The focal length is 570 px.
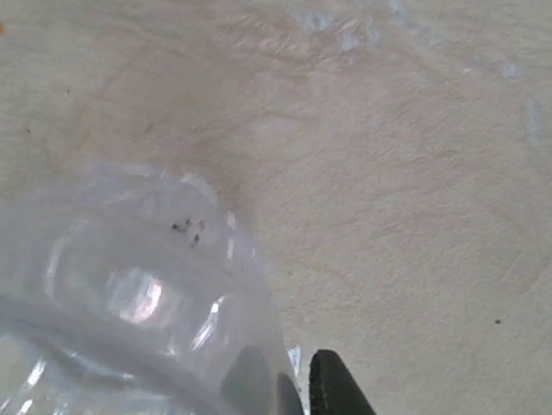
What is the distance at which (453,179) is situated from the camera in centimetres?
15.8

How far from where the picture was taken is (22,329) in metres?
0.150

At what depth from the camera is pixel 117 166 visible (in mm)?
144

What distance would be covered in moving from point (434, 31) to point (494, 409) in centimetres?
11.5

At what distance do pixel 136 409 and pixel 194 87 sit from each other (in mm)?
88

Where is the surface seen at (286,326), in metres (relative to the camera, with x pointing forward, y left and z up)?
(0.160, -0.003, -0.033)

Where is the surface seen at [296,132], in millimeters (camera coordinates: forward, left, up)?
(148, -5, 20)

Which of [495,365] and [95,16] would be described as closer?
[95,16]

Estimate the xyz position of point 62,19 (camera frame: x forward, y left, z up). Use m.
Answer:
(0.134, 0.051, 0.045)

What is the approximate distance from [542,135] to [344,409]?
0.117 metres

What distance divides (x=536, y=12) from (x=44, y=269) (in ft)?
0.480

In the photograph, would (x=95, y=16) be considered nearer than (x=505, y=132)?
Yes

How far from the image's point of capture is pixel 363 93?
0.149 metres

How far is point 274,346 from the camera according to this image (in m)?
0.159

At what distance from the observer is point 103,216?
145mm

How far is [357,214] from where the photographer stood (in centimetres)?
15.6

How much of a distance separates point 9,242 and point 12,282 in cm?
1.0

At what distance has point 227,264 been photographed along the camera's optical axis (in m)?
0.152

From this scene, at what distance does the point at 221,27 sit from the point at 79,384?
102 mm

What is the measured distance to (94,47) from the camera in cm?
13.7

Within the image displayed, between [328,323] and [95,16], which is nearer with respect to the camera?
[95,16]
